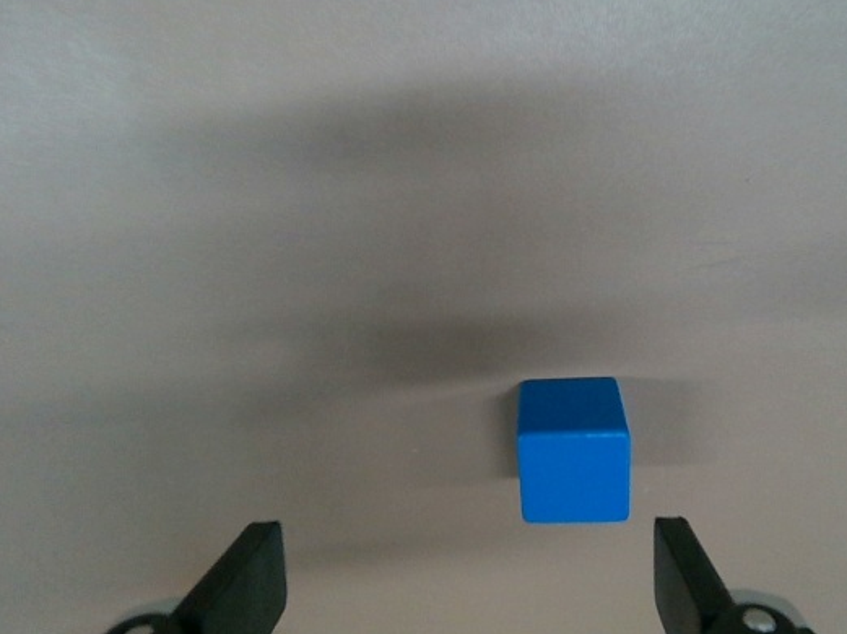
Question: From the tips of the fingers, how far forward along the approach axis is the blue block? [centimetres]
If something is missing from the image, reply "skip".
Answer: approximately 10.8 centimetres

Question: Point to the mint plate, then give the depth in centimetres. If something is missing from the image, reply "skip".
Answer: skip

